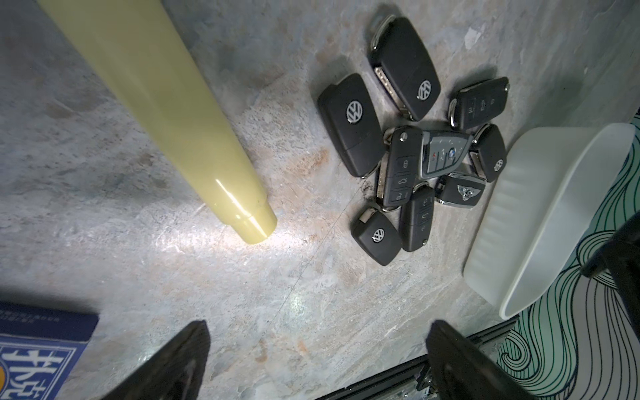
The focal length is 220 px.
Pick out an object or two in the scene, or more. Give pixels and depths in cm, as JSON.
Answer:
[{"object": "pale yellow cylinder", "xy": [155, 104], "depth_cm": 8.7}]

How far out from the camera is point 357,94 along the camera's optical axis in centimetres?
13.9

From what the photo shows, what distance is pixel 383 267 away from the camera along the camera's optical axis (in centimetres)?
24.6

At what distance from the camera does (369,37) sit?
14.6 cm

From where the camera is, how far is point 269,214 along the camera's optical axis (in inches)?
5.25

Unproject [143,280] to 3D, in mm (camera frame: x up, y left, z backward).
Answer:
(-44, 105, -137)

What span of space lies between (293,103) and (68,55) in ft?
0.327

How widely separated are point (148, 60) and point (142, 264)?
10.7cm

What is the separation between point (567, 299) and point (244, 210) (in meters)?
0.811

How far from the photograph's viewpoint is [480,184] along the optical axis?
0.240 meters

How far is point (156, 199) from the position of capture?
125 millimetres

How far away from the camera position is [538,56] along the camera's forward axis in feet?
0.769

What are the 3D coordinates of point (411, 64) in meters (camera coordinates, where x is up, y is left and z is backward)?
(0.087, -0.064, -0.150)

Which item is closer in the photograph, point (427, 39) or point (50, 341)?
point (50, 341)

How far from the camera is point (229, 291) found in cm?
16.7

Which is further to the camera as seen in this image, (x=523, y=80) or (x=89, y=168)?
(x=523, y=80)

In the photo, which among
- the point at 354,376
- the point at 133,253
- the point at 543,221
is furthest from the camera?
the point at 354,376

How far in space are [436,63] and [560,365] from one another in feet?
2.590
